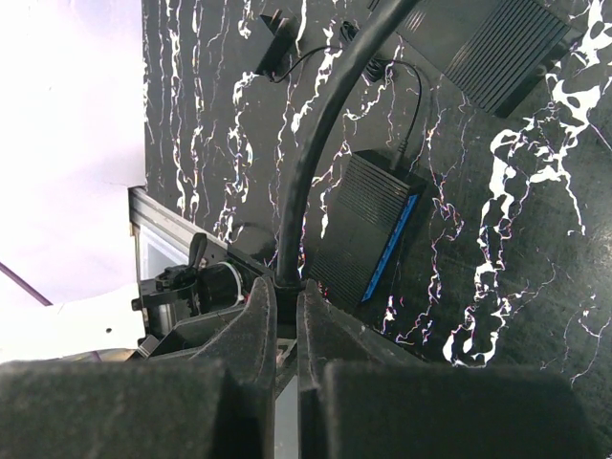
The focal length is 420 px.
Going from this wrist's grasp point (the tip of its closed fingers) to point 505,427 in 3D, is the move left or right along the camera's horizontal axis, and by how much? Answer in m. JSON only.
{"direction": "right", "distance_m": 0.027}

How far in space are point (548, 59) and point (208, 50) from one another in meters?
0.400

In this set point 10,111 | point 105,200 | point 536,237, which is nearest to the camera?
point 536,237

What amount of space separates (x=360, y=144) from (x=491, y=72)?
14.0 centimetres

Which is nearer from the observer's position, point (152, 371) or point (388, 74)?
point (152, 371)

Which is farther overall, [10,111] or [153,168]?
[153,168]

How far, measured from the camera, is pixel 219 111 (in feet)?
1.769

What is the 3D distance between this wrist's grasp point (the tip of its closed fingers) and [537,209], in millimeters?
239

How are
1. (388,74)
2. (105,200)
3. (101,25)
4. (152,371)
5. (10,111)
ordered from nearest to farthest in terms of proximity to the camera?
(152,371) → (388,74) → (10,111) → (101,25) → (105,200)

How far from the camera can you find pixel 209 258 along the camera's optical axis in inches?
23.97

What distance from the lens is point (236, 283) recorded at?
0.548 metres

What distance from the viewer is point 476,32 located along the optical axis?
0.935 ft

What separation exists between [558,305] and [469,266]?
0.069m

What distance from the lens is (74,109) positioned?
640mm

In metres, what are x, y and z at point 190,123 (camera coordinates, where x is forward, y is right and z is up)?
(0.591, -0.166, 0.151)

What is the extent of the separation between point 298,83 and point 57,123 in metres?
0.426

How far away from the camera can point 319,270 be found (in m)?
0.430

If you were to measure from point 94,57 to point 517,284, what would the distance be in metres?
0.660

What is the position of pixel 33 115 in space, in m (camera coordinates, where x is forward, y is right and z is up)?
(0.606, -0.407, 0.171)

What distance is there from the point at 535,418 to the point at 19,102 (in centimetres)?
73.4

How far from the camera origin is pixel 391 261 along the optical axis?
0.398 m

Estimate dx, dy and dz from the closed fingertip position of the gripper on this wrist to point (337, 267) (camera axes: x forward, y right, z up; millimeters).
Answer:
(263, 42, -18)

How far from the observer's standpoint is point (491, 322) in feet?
1.122

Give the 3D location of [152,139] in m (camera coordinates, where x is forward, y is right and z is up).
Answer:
(0.678, -0.254, 0.149)

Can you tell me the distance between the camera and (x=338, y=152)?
41.8 centimetres

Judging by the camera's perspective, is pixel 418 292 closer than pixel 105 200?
Yes

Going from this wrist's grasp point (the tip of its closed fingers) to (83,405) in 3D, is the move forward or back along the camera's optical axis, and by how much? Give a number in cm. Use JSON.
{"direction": "back", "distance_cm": 11.7}
